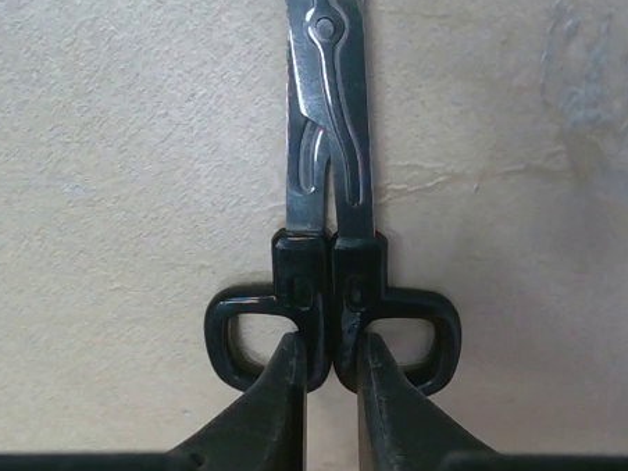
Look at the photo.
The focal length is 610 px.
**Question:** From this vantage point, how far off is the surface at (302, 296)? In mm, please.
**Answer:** 139 mm

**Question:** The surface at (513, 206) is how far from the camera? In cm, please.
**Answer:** 12.7 cm

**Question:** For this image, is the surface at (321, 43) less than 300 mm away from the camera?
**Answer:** yep

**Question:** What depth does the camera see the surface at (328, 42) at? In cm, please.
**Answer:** 11.5 cm

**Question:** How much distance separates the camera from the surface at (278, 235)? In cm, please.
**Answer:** 13.5 cm

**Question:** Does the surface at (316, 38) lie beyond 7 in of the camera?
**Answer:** nope

